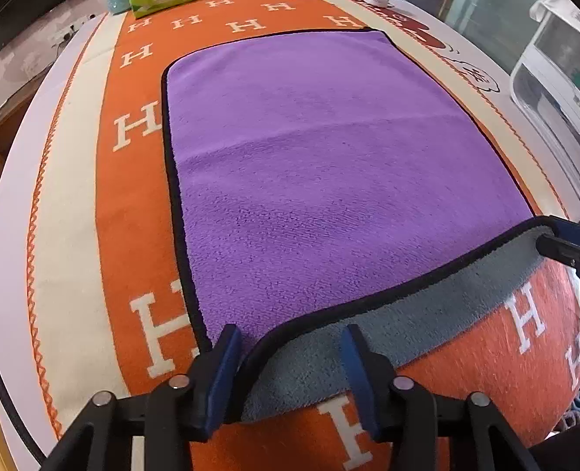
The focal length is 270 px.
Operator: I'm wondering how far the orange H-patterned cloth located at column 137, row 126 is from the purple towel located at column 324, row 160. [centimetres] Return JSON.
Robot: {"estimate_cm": 16.1}
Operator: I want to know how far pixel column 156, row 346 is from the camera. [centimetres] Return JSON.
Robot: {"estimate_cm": 12.3}
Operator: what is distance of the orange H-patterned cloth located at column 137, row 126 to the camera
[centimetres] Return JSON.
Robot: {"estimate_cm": 19.0}
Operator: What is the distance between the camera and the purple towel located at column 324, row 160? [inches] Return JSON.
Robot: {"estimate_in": 6.8}
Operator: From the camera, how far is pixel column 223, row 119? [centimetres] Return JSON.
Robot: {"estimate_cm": 18.7}
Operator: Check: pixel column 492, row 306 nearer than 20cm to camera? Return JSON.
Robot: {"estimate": true}
